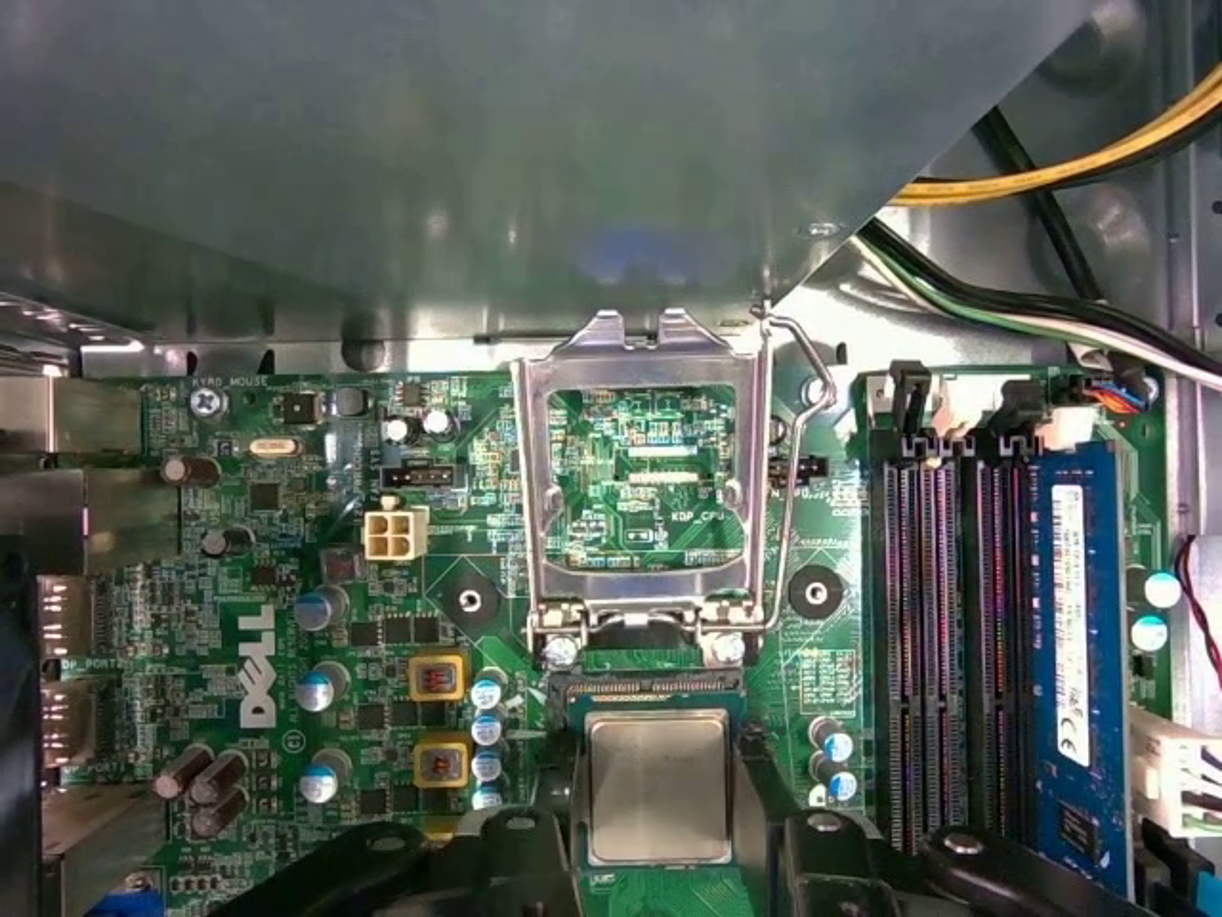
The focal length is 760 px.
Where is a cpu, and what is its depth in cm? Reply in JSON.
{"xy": [657, 772], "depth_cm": 15.8}
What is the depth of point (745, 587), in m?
0.161
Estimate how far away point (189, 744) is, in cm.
16.2
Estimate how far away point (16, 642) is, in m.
0.107
